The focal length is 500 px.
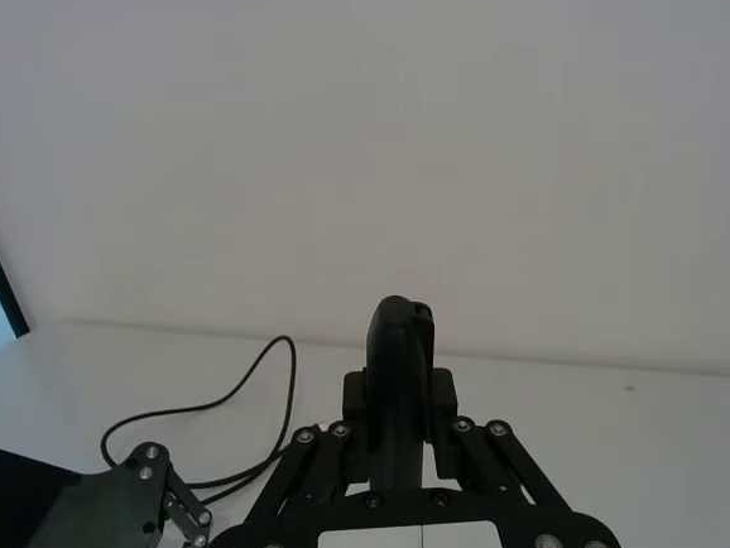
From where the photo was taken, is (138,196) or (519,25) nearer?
(519,25)

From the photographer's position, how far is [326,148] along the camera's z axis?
55.4cm

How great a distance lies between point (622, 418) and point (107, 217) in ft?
2.182

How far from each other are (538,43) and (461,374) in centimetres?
35.1

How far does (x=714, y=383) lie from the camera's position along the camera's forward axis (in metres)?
0.511

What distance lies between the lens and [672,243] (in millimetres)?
505

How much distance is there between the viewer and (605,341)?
0.571 metres

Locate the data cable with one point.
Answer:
(245, 392)

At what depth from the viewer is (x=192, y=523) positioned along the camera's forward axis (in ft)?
0.716

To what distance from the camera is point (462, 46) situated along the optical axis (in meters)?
0.475

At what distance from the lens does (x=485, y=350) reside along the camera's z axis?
0.615 m

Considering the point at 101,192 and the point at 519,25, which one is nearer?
the point at 519,25

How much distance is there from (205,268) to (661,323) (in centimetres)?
56.5

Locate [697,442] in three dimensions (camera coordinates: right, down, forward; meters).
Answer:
(0.295, 0.150, 0.425)

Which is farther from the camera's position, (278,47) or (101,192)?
(101,192)

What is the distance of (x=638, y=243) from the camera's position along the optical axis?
0.513 meters

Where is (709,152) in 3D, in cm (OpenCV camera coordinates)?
(32.7, -11.6, 46.0)

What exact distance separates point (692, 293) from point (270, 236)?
486mm
